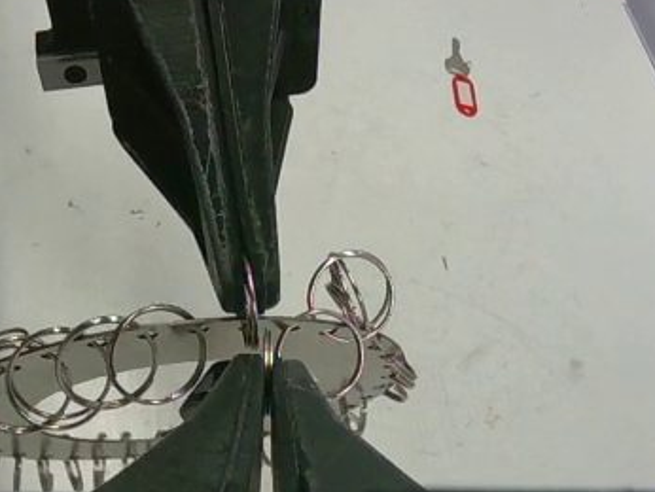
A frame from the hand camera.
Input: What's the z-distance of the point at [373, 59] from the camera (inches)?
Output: 26.8 inches
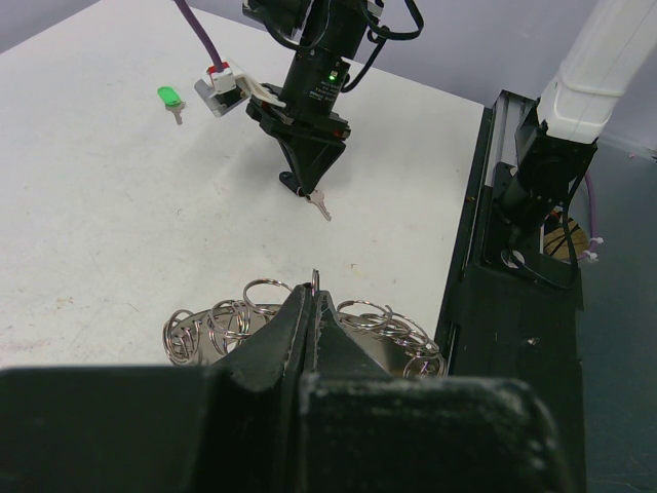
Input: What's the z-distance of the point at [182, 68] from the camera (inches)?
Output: 24.7 inches
